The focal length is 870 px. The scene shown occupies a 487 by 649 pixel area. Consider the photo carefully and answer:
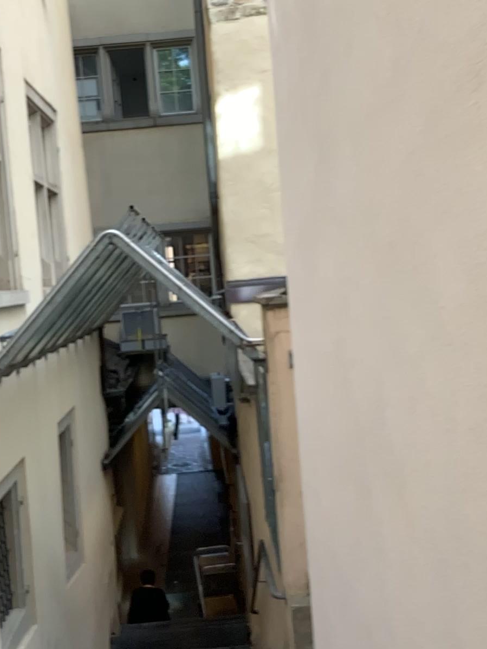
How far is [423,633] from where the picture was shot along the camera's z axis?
1.79 m

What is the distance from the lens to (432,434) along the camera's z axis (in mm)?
1619

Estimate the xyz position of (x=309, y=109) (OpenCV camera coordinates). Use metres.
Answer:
(0.21, -0.68, 2.76)

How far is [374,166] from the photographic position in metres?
1.90

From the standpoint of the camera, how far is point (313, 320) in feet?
9.69

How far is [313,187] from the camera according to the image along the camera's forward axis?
2.76 m

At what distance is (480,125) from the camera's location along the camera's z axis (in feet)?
4.03

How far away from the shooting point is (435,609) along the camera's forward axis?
5.52 feet

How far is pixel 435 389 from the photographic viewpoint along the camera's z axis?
1565mm

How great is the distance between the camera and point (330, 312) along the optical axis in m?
2.64

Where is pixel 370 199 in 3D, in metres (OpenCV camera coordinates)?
(0.28, -0.28, 1.97)

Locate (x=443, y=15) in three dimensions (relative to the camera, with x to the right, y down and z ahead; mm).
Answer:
(305, -470, 1348)
